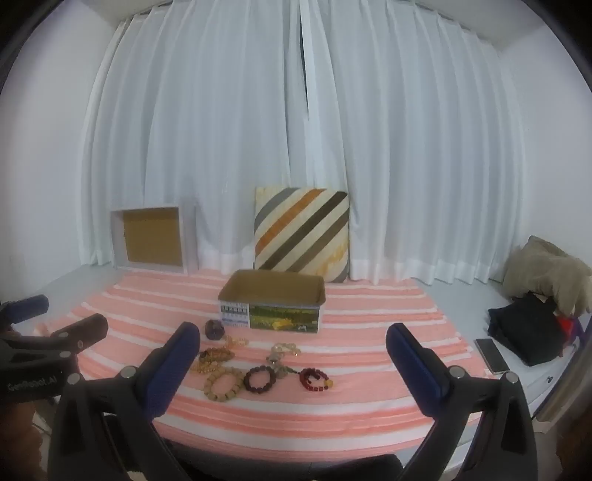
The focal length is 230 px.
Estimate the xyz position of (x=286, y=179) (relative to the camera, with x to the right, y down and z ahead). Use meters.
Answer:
(-0.024, -0.318, 0.921)

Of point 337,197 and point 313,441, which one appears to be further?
point 337,197

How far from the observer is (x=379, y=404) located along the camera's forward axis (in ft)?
1.11

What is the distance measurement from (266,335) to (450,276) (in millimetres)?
924

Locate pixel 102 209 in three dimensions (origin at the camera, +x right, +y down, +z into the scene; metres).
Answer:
(-0.984, -0.235, 0.855)

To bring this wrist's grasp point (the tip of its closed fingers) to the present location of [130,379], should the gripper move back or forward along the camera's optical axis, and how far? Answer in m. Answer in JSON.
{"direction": "back", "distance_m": 0.074}

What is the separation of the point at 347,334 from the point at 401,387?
0.735ft

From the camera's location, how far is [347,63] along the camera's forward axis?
68.3 centimetres

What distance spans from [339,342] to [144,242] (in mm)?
997

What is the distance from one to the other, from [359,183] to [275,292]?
52.6 centimetres

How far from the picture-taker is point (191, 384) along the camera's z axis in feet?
1.22

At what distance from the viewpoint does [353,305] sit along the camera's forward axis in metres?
0.74

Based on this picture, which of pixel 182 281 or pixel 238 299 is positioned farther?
pixel 182 281

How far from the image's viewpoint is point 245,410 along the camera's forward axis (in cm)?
33.2

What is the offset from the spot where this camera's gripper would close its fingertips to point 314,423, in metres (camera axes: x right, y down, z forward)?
(0.038, 0.254, 0.181)

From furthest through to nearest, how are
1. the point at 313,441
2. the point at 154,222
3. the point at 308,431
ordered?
the point at 154,222 > the point at 308,431 > the point at 313,441

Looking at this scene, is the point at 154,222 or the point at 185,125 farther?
the point at 154,222

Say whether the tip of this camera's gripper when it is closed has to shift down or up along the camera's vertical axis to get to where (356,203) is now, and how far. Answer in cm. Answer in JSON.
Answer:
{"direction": "up", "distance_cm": 24.3}

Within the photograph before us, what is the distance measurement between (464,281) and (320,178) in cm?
89.8

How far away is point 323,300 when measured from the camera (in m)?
0.60

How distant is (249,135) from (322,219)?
17.97 inches

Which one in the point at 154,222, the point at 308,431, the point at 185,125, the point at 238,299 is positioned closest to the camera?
the point at 308,431

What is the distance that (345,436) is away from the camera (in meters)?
0.28

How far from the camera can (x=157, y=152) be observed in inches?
32.52

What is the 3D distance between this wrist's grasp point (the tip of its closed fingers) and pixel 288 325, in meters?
0.47

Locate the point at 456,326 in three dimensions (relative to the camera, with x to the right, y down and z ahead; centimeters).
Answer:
(54.2, 23.6, 57.8)

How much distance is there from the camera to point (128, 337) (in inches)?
18.48
